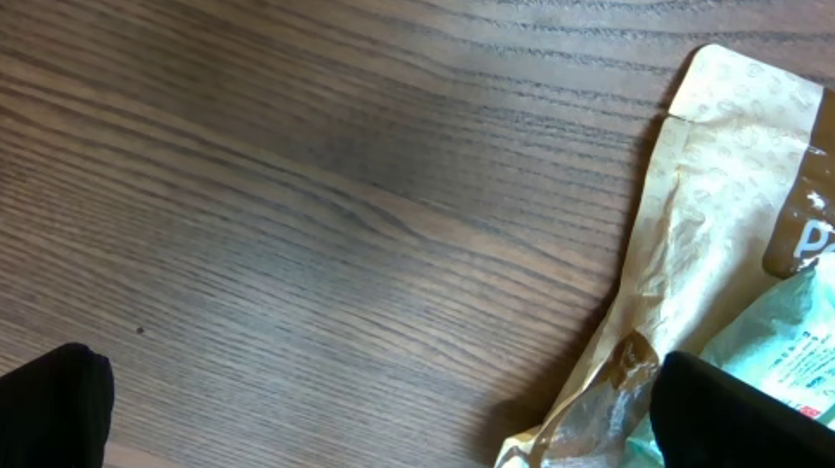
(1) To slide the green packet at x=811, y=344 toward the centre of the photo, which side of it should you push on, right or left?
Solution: right
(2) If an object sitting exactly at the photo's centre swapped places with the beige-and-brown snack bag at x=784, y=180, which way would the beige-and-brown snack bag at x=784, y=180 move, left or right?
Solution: left
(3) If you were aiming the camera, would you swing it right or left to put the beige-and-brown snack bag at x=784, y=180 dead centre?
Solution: right
